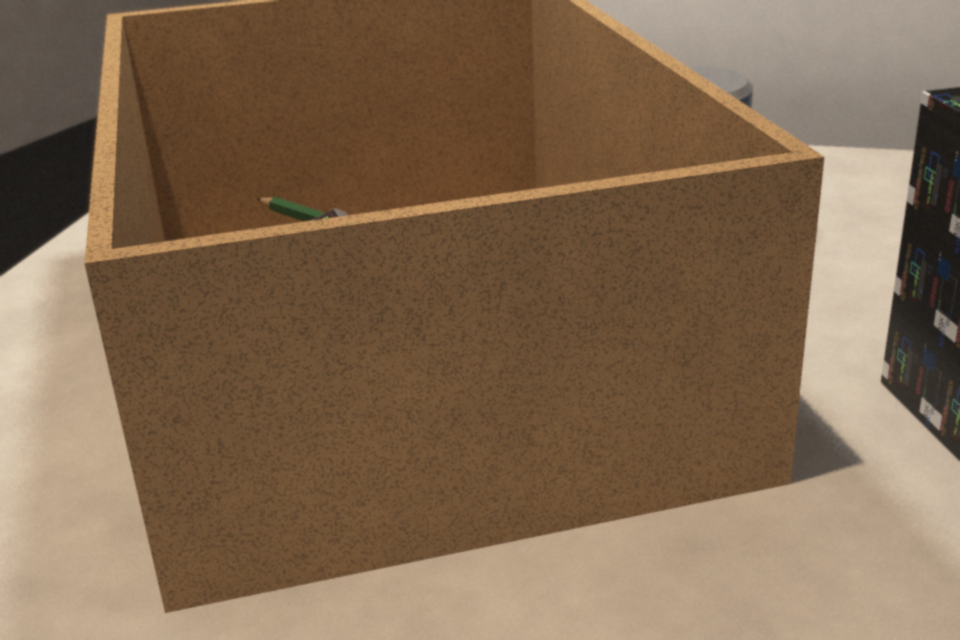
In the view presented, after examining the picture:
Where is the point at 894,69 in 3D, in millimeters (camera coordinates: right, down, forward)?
(371, -224, 1034)

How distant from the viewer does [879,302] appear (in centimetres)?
72.5

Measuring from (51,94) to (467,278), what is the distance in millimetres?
3318

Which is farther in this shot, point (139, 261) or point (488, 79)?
point (488, 79)

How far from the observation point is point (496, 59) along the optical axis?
33.02 inches

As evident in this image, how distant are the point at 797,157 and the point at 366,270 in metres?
0.187

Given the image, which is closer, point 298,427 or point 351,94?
point 298,427

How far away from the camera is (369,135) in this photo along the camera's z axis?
84.0 cm

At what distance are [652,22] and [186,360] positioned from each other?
0.736m

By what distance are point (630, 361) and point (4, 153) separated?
127.39 inches

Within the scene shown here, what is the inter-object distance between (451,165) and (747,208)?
0.409 metres

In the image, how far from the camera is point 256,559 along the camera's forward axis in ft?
1.657

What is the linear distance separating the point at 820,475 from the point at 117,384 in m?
0.337

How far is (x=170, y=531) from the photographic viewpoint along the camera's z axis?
0.487 metres

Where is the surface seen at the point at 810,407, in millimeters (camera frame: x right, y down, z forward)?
(179, 47, 625)

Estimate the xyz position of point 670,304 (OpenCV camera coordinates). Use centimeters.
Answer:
(8.2, -0.7, 49.9)

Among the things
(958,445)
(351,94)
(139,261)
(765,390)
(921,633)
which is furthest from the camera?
(351,94)

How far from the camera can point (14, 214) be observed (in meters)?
2.947

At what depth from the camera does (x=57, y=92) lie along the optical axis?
11.402 ft

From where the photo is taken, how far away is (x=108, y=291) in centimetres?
43.1

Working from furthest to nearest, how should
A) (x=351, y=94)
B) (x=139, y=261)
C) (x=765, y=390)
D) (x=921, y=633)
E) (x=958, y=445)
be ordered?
(x=351, y=94), (x=958, y=445), (x=765, y=390), (x=921, y=633), (x=139, y=261)

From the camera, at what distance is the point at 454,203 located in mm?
458

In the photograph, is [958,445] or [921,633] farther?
[958,445]
